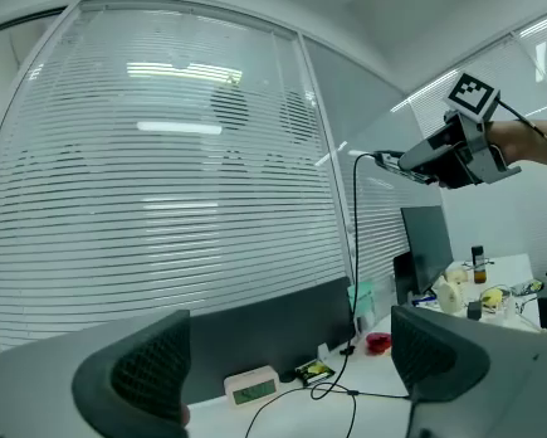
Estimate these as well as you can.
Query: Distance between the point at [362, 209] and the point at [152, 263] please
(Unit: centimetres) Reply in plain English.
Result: About 81.5 centimeters apart.
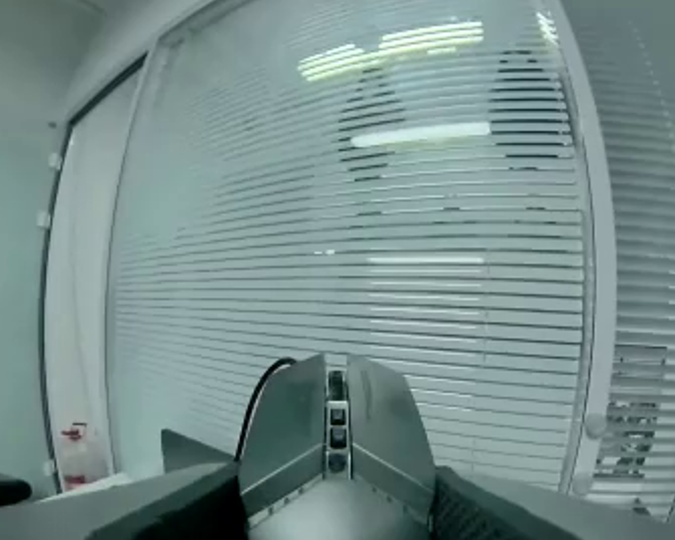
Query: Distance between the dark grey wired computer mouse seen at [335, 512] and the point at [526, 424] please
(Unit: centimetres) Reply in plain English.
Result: About 44.5 centimeters apart.
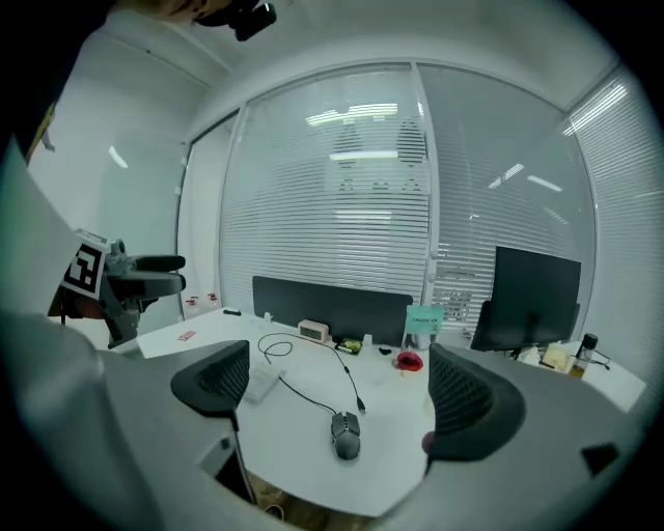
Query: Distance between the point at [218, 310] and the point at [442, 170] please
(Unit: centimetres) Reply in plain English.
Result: About 142.8 centimeters apart.
